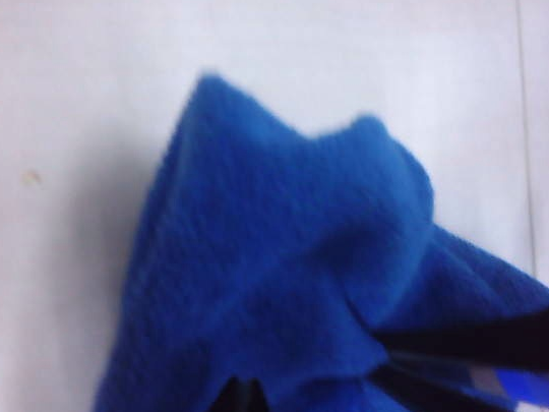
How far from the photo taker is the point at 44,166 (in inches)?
4.66

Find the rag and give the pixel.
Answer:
[280, 260]

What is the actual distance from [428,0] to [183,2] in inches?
4.54

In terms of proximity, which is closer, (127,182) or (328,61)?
(127,182)

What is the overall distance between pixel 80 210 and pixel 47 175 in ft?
0.04

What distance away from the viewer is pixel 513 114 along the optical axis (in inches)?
9.39

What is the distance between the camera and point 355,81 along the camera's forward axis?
0.577ft

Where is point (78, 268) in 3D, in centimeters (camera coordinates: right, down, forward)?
(-5.2, 1.6, 12.4)

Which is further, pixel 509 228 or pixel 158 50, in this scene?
pixel 509 228

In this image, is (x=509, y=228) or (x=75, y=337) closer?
(x=75, y=337)

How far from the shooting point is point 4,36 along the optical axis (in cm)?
11.2

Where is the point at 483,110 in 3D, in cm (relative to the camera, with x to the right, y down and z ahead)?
(10.2, -4.7, 22.4)

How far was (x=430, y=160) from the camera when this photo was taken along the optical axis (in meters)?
0.20

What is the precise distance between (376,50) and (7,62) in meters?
0.13

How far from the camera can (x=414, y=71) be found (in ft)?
0.64

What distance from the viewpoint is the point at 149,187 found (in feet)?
0.44

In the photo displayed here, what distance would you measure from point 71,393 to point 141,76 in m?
0.09

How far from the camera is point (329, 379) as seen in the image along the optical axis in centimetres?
15.4
